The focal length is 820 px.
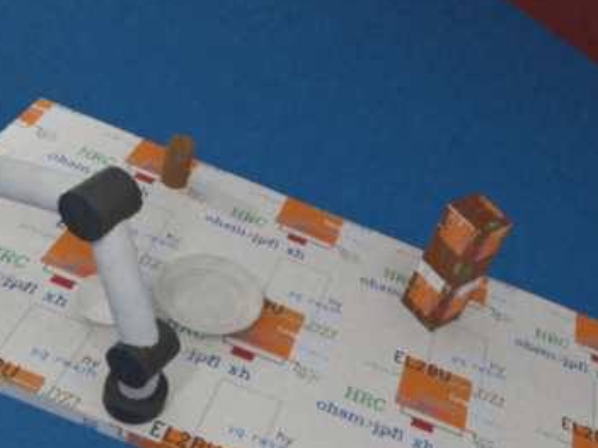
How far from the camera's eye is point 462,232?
1155 mm

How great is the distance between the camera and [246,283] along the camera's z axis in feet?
3.99

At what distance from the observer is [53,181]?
0.89 m

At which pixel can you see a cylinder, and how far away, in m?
(178, 162), 1.323 m

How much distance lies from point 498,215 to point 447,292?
0.14 meters

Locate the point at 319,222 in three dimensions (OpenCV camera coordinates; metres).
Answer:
(0.037, -0.001, 1.392)

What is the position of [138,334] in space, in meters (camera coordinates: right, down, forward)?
(-0.181, 0.127, 0.937)

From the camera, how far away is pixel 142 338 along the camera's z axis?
3.087 ft

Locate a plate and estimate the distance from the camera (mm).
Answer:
(208, 293), 1200 mm

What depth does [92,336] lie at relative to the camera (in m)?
1.10

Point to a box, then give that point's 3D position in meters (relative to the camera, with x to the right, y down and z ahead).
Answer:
(455, 261), at (0.231, 0.056, 1.179)

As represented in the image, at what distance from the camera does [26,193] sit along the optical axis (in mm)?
897

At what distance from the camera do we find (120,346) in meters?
0.94

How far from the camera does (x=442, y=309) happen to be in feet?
4.02
